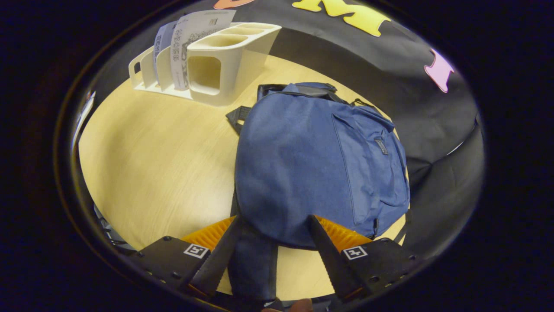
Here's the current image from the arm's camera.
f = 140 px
depth reading for the wooden table @ 151,156:
0.158 m
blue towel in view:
false
range to the spot at pixel 349,181:
0.184 m
blue schoolbag in frame:
true
the strap @ 253,264 depth value:
0.126 m
the spot at pixel 307,132 distance from lens:
0.198 m
